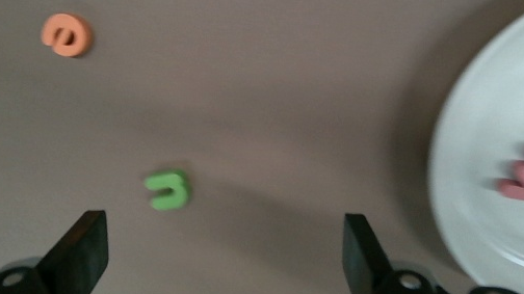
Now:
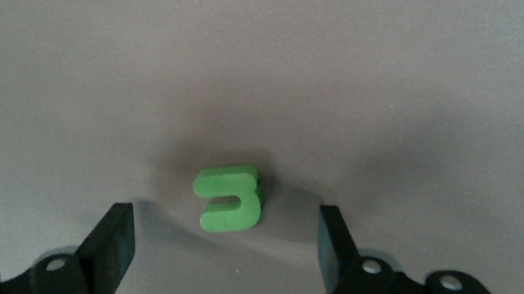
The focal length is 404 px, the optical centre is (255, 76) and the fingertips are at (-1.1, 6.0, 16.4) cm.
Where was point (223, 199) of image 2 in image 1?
[163, 190]
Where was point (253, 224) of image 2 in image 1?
[184, 203]
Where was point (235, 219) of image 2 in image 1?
[173, 201]
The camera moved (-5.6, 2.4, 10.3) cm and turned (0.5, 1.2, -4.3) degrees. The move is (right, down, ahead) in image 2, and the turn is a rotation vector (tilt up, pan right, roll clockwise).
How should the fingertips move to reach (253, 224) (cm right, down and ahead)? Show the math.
Match in image 1: (184, 203)
Lens distortion: small
Corrected for the turn = (184, 203) rotated by (-0.5, -1.2, 4.3) degrees = (166, 201)
Shift in x = 166 − 253 = -87 px
Pixels from centre = 166 − 255 = -89 px
Depth = (focal length × move right − pixels from centre × move ahead) / shift = (404 × (-5.6) − (-89) × 10.3) / (-87) = (-2262.4 − (-916.7)) / (-87) = -1345.7 / (-87) = 15.5 cm
Right of the camera = (x − centre x) × depth / focal length = (253 − 255) × 15.5 / 404 = -0.1 cm
Down from the camera = (y − centre y) × depth / focal length = (224 − 76) × 15.5 / 404 = 5.7 cm
Offset = (right, down, depth) − fingertips = (-0.1, 5.7, 15.5) − (-1.1, 6.0, 16.4) = (1.0, -0.3, -0.9) cm
Between the fingers? yes
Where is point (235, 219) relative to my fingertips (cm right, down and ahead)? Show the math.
Match in image 1: (173, 201)
Lens distortion: small
Corrected for the turn = (173, 201) rotated by (-0.5, -1.2, 4.3) degrees = (155, 199)
Shift in x = 155 − 235 = -80 px
Pixels from centre = 155 − 255 = -100 px
Depth = (focal length × move right − pixels from centre × move ahead) / shift = (404 × (-5.6) − (-100) × 10.3) / (-80) = (-2262.4 − (-1030)) / (-80) = -1232.4 / (-80) = 15.4 cm
Right of the camera = (x − centre x) × depth / focal length = (235 − 255) × 15.4 / 404 = -0.8 cm
Down from the camera = (y − centre y) × depth / focal length = (219 − 76) × 15.4 / 404 = 5.5 cm
Offset = (right, down, depth) − fingertips = (-0.8, 5.5, 15.4) − (-1.1, 6.0, 16.4) = (0.3, -0.5, -1.0) cm
Between the fingers? yes
